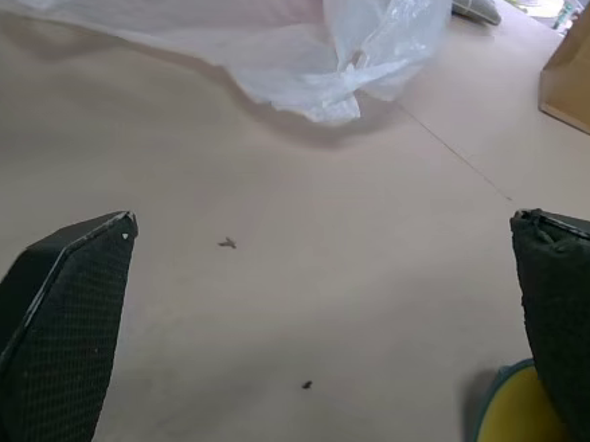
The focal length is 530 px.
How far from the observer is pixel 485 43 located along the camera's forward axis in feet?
1.869

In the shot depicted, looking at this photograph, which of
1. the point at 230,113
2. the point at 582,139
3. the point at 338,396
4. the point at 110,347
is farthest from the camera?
the point at 582,139

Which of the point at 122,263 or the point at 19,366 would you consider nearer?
the point at 19,366

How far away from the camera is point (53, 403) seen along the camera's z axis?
0.067 m

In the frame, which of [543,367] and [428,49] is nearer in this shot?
[543,367]

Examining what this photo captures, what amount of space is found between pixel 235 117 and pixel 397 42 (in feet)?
0.387

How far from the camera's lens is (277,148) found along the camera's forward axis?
313 mm

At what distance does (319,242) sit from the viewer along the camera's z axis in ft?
0.869

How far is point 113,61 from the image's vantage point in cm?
32.1

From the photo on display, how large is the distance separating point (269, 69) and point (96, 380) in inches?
11.51

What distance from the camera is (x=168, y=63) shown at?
339 millimetres

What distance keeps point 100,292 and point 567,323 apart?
0.234ft

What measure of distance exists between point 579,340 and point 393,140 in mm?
291

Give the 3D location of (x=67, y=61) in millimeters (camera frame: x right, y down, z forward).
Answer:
(-136, -96, 305)

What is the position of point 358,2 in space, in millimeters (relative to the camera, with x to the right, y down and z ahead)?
(39, -137, 324)

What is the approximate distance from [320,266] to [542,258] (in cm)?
16.7

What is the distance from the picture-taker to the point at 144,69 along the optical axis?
12.81 inches

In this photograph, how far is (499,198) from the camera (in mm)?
349

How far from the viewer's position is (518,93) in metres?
0.493

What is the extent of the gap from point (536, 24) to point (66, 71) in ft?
1.969

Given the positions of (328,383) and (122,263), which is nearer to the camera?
(122,263)

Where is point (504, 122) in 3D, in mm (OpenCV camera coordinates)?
(173, -81, 439)

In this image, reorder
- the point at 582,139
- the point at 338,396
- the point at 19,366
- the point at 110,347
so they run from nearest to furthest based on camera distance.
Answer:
the point at 19,366
the point at 110,347
the point at 338,396
the point at 582,139
